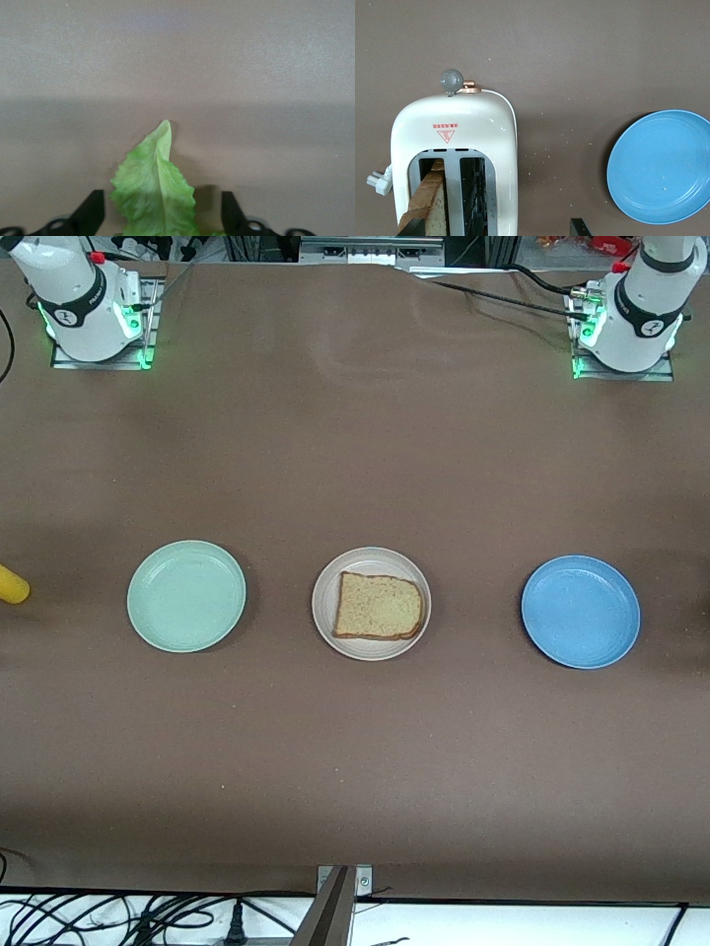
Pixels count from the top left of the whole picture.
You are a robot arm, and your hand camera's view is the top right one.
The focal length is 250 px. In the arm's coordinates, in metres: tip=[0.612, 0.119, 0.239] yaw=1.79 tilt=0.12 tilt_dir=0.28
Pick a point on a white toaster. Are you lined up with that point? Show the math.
White toaster: pixel (458, 178)
Spot straight below the gripper: (503, 173)
Error right in the image ≈ -0.047 m
Error up in the image ≈ -0.005 m
Image right, in the arm's axes = (cos(yaw), sin(yaw)) = (cos(1.79), sin(1.79)) = (-0.217, 0.976)
Image up, in the arm's axes = (-sin(yaw), cos(yaw)) = (-0.976, -0.217)
Move = error right · image right + error up · image up = -0.047 · (-0.217, 0.976) + (-0.005) · (-0.976, -0.217) = (0.015, -0.045) m
New position = tip + move = (0.612, 0.119) + (0.015, -0.045) = (0.627, 0.074) m
Length of the move = √(0.015² + (-0.045)²) = 0.047 m
Lined up (within 0.02 m)? 0.047 ≥ 0.02, so no
